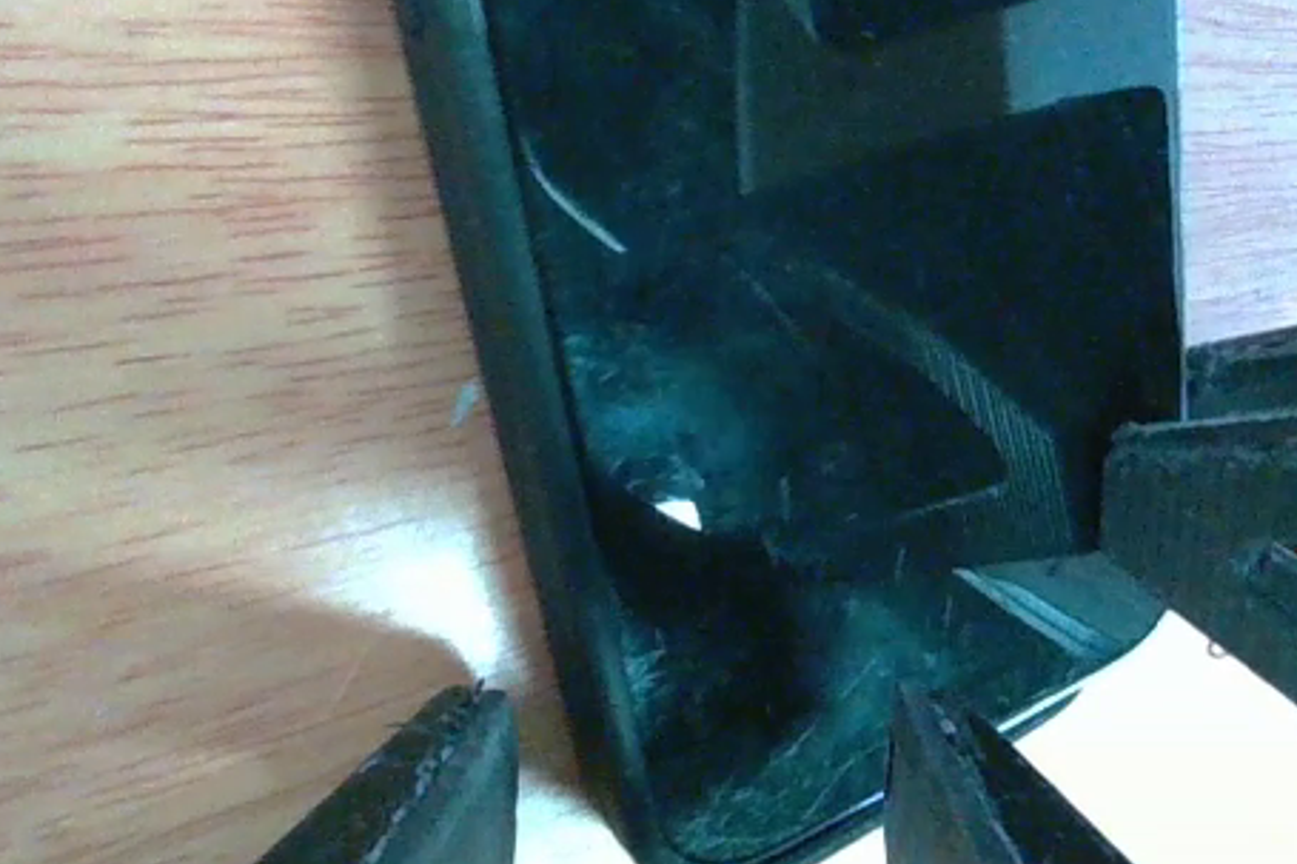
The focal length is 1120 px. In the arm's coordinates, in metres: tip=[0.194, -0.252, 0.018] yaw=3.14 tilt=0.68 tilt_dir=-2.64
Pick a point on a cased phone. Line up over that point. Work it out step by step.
Cased phone: at (759, 537)
Where the gripper would land: (666, 728)
Offset right in the picture ≈ 0.009 m
Offset up in the picture ≈ 0.016 m
Picture right, in the arm's axes = (cos(yaw), sin(yaw)) = (cos(3.14), sin(3.14)) = (-1.000, 0.002)
Picture up, in the arm's axes = (-sin(yaw), cos(yaw)) = (-0.002, -1.000)
Move = offset right * picture right + offset up * picture up = 0.009 * (-1.000, 0.002) + 0.016 * (-0.002, -1.000) = (-0.009, -0.016) m
New position = tip + move = (0.194, -0.252) + (-0.009, -0.016) = (0.185, -0.268) m
Length of the move = sqrt((-0.009)^2 + (-0.016)^2) = 0.018 m
Already lined up (within 0.02 m)? 0.018 < 0.02, so yes
